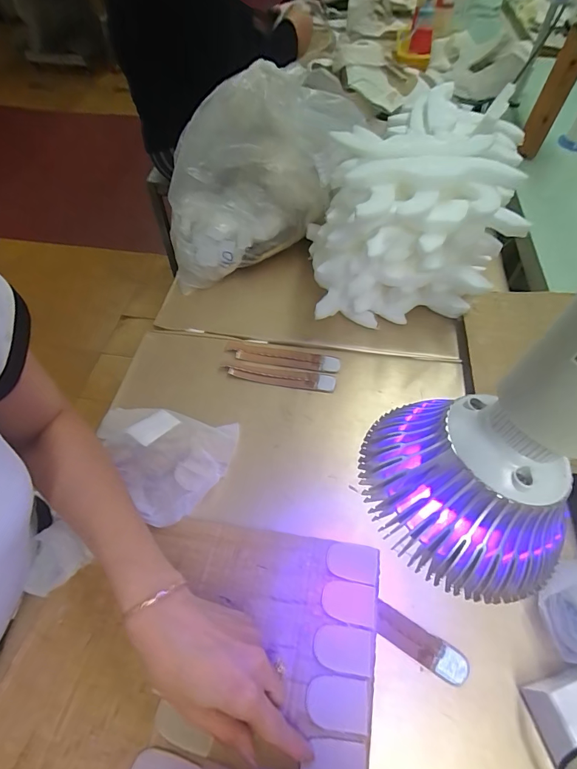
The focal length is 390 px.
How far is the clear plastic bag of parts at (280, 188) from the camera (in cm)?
56.9
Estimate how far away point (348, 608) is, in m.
0.347
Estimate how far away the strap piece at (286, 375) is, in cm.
50.1
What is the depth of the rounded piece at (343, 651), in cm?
32.6
